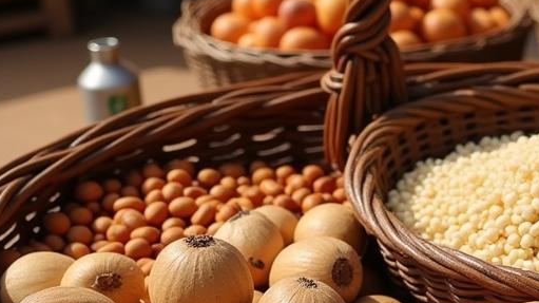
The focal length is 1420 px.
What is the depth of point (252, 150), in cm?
113.7
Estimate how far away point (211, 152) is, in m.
1.121
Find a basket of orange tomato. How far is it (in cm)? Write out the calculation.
Pixel: (315, 15)
Edges: (173, 27), (526, 1)
Apparent size = √((526 − 173)² + (27 − 1)²) = 354 px
Actual size ≈ 34.1 cm
Distance = focal length × actual size / apparent size = 1420 × 34.1 / 354 = 136.8 cm
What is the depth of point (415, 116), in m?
1.067
